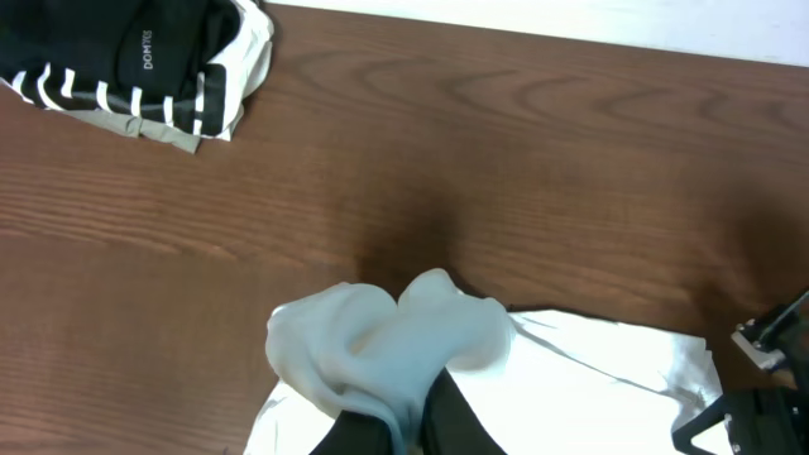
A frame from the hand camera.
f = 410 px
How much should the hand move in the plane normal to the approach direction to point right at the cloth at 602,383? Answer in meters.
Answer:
0.183 m right, 0.228 m down
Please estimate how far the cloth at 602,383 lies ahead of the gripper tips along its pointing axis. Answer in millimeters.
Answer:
210 mm
